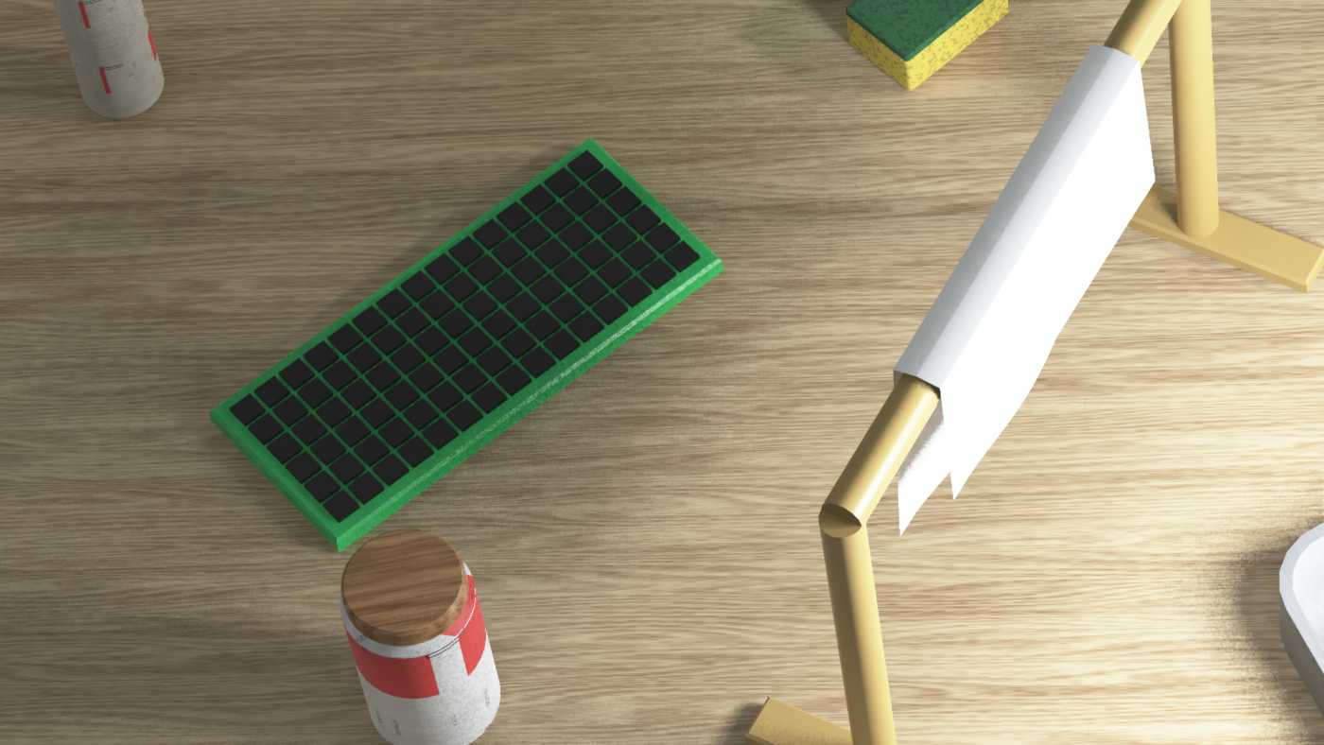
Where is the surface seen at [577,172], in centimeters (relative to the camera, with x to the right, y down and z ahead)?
(-5.3, -12.4, 348.0)

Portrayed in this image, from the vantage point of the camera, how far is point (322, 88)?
355.9 cm

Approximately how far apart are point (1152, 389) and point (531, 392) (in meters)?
0.375

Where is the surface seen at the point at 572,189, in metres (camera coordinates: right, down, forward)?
(-0.056, -0.114, 3.476)

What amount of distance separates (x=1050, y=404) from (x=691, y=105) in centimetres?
32.4

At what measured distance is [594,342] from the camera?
11.188ft

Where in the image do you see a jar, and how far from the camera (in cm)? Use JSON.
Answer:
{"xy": [419, 640], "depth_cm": 317.0}

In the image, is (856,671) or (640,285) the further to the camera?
(640,285)

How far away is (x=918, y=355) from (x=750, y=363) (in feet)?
1.228

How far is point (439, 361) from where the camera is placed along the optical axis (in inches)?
134.28

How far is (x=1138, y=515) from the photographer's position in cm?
331.6

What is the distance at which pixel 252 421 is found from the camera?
11.169 ft

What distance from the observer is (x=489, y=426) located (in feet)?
11.103

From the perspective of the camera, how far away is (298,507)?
3374 millimetres

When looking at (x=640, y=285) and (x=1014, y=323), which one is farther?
(x=640, y=285)

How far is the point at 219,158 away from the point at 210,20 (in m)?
0.111

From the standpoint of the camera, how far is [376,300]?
3.445 metres

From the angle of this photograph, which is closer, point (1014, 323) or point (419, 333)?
point (1014, 323)
